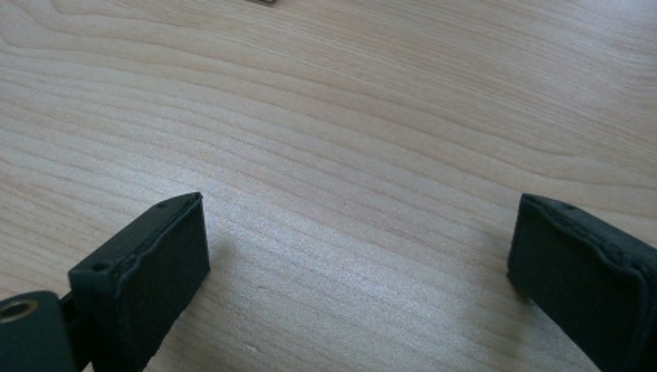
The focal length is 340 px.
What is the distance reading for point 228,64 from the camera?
13.6 centimetres

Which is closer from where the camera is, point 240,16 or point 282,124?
point 282,124

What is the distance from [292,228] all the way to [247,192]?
2.0 centimetres

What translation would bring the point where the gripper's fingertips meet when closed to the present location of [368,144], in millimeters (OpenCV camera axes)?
(5, -21, 6)

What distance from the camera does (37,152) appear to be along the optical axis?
0.118m

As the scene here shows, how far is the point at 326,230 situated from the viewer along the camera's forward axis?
0.345 ft

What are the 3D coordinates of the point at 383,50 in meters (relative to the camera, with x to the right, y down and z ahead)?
(0.023, -0.056, 0.138)

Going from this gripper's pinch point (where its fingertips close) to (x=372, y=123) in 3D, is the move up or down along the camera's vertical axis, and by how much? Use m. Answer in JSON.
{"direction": "up", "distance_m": 0.029}

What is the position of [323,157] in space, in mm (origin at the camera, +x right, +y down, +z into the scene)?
(-2, -10, 116)

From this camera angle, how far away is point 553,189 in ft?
0.362

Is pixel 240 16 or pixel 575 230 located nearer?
pixel 575 230

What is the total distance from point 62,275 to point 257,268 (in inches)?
2.29

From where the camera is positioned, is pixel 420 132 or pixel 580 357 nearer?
pixel 580 357

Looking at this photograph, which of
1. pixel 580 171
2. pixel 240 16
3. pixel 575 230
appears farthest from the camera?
pixel 240 16

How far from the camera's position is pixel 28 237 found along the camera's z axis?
0.105 metres

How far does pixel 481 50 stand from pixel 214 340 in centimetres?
14.3

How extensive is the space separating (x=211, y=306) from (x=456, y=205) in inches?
3.17

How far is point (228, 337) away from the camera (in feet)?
0.302

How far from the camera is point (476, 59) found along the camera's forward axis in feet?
0.444

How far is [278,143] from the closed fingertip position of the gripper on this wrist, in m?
0.035

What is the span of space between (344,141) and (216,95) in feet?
0.174

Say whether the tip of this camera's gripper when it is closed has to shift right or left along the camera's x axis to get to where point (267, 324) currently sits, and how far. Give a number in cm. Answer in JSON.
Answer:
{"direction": "left", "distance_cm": 2.6}

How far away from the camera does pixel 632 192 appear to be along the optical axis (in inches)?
4.31

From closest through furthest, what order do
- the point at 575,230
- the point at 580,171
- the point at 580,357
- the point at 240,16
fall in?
the point at 575,230
the point at 580,357
the point at 580,171
the point at 240,16

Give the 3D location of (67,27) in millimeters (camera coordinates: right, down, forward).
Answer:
(-114, -69, 146)

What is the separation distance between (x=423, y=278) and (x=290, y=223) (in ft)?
0.142

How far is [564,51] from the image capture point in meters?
0.137
